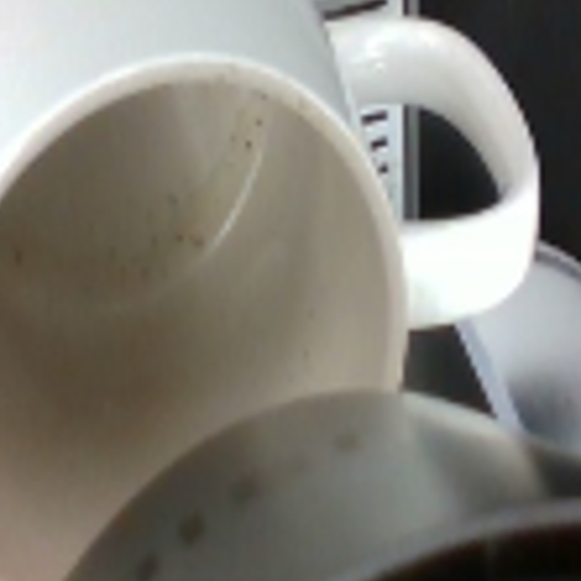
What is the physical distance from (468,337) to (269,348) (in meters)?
0.058

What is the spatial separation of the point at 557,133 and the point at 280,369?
0.124 m

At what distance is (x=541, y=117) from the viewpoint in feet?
1.248

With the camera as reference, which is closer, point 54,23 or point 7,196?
point 54,23

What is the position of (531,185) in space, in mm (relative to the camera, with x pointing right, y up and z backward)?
(50, 15, -271)

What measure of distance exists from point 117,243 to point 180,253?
0.053ft

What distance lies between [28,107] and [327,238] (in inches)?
3.22

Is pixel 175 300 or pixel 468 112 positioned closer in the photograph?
pixel 468 112

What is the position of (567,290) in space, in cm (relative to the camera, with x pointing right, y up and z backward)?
(7.9, 0.0, -37.0)

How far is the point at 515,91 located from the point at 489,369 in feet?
0.231

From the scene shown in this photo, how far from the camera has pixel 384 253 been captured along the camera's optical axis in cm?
24.7

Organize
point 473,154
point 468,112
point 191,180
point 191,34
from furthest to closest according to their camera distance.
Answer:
point 473,154 > point 191,180 > point 468,112 > point 191,34

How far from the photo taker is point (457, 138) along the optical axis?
365mm

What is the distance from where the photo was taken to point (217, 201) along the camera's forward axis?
0.328 meters

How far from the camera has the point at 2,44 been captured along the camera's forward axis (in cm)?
24.5

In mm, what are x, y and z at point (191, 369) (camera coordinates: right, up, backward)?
(-25, -13, -317)

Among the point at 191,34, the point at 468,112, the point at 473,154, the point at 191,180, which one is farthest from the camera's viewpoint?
the point at 473,154

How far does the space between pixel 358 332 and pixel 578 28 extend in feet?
0.441

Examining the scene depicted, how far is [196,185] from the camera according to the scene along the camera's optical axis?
0.327 m

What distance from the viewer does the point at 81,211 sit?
321 millimetres

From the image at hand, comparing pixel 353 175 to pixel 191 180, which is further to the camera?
pixel 191 180

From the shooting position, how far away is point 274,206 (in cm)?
31.4

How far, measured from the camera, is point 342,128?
234 mm
